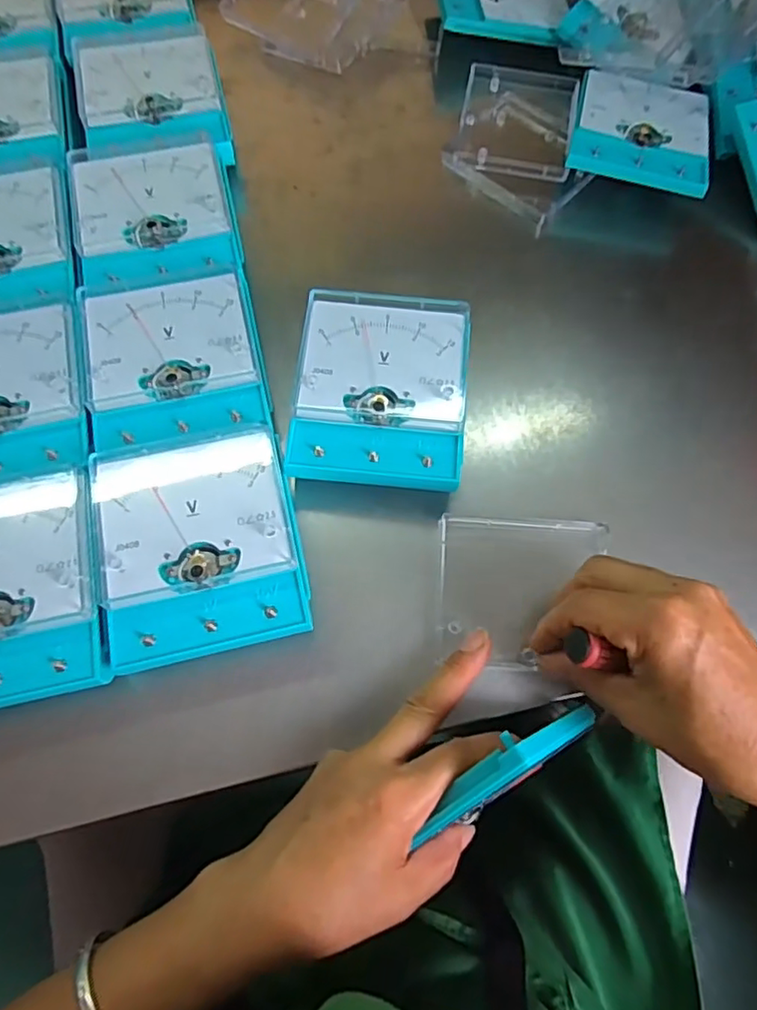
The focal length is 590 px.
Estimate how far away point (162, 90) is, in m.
0.421
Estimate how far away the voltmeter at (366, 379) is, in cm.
35.5
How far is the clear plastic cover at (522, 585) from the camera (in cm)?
33.0
